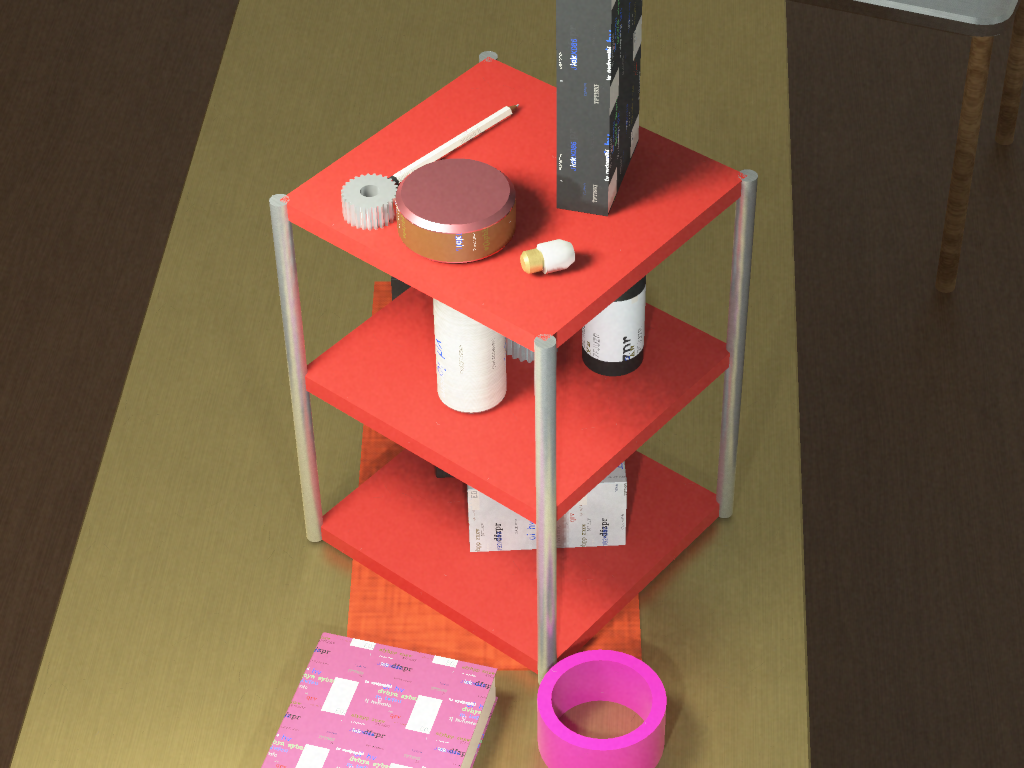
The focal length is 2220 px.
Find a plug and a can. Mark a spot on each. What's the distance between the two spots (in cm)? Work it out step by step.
Plug: at (548, 257), depth ≈ 153.6 cm
Can: at (456, 211), depth ≈ 154.8 cm
Difference across the image ≈ 7.2 cm
Depth difference = 154.8 - 153.6 = 1.2 cm
Total distance = sqrt(difference across the image^2 + depth difference^2) = sqrt(7.2^2 + 1.2^2) = 7.3 cm
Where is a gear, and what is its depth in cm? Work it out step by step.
Pixel: (369, 201)
Edges: (342, 202), (395, 202)
Size in the image = 395 - 342 = 53 px
Real size ≈ 3.8 cm
Distance = focal length * real size / size in the image = 2220 * 3.8 / 53 = 159.2 cm
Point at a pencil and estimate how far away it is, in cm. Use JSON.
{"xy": [456, 142], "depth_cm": 165.4}
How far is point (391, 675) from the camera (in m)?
1.70
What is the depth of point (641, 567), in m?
1.80
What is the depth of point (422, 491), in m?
1.87
